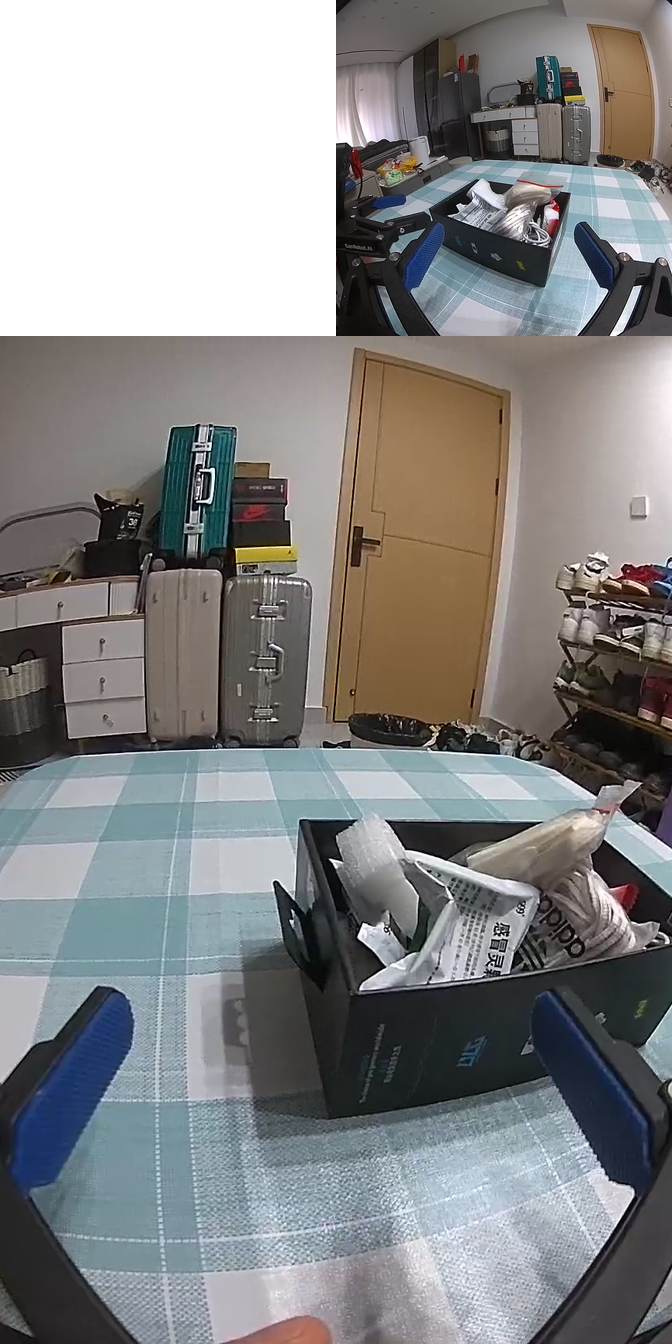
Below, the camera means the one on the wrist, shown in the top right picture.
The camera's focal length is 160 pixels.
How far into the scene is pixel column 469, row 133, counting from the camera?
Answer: 94.1 inches
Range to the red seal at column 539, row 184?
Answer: 8.0 inches
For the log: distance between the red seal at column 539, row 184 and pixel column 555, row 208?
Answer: 2.0 inches
